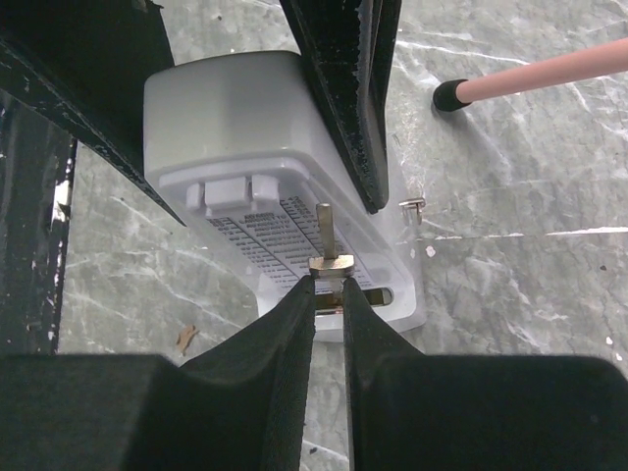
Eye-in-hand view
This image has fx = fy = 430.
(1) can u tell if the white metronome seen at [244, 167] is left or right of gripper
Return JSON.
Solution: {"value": "left"}
